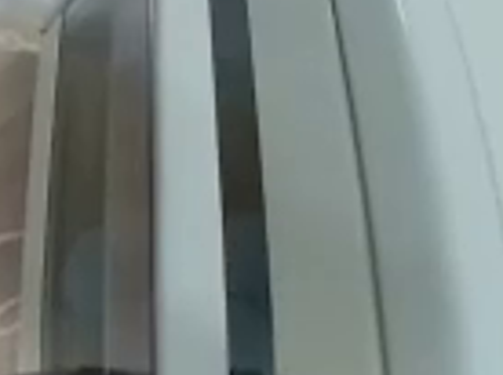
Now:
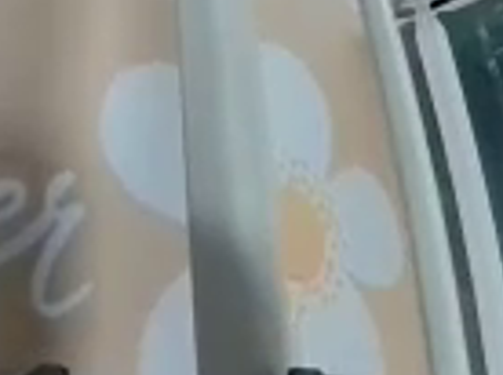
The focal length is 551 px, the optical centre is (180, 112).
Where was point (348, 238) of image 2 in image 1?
out of view
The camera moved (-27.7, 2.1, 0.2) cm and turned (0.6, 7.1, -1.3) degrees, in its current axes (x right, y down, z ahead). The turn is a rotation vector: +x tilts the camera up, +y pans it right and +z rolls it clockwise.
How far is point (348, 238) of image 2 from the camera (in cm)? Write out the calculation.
Match in image 1: out of view, so can't triangulate
Depth by eye ≈ 23.7 cm
